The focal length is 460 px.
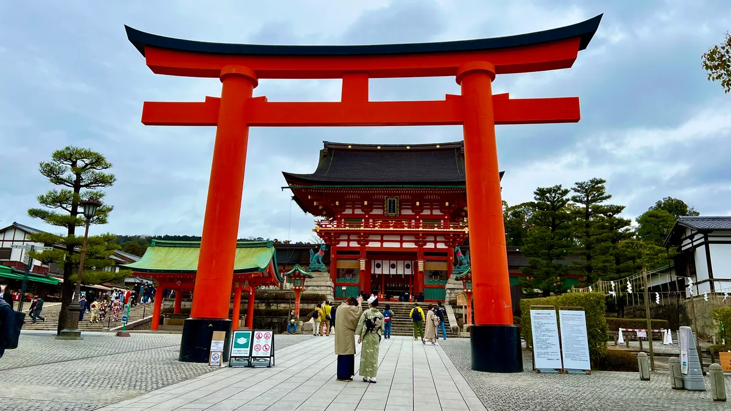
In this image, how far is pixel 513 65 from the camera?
390 inches

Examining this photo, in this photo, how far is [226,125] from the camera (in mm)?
10031

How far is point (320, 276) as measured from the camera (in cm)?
2730

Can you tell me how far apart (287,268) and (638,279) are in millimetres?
22805

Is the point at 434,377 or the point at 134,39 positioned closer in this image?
the point at 434,377

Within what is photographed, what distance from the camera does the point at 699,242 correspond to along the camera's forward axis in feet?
78.0

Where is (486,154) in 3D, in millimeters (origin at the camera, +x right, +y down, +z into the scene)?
(2464, -1043, 9273)

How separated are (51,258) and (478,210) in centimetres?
1746

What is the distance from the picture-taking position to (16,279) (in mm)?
29484

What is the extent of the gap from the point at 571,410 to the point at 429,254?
24.3 m

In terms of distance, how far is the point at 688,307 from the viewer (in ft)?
69.3

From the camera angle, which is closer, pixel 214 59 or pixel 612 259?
pixel 214 59

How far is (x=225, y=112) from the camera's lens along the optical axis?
10133mm

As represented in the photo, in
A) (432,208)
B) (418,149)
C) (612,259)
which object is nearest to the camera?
(612,259)

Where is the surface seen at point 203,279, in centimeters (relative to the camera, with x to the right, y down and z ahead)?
(-333, 151, 934)

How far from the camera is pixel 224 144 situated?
32.5 feet

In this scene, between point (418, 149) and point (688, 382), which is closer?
point (688, 382)

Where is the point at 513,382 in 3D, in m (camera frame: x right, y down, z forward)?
(2.45, 2.94, 7.55)

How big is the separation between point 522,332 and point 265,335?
808cm

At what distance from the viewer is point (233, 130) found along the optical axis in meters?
9.98

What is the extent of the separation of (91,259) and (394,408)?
1703 centimetres

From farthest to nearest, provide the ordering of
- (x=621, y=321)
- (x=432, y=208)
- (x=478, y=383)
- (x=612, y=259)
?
(x=432, y=208)
(x=612, y=259)
(x=621, y=321)
(x=478, y=383)

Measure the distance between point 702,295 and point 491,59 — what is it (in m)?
17.9
